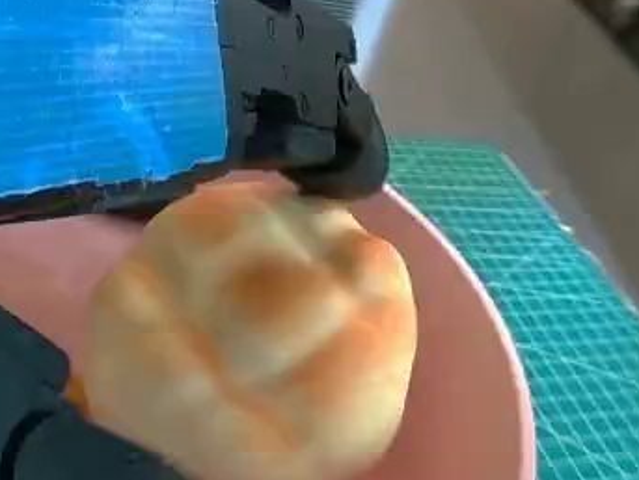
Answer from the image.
* **sensor-to-spot at pixel x=516, y=62 distance:** 2.6 metres
* **true distance the spot at pixel x=541, y=456 to the spot at pixel x=494, y=134:** 1.9 metres
* **the spot at pixel x=494, y=134 minus the spot at pixel x=509, y=291 depth:** 1.7 metres
* **the spot at pixel x=544, y=367 range from camera:** 0.3 metres
